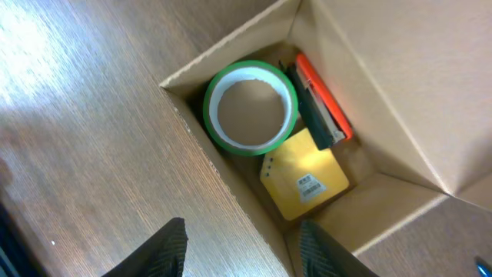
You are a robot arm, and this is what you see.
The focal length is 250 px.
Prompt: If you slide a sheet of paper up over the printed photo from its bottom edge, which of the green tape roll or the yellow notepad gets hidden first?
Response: The yellow notepad

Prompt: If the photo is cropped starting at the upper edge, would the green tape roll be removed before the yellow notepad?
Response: Yes

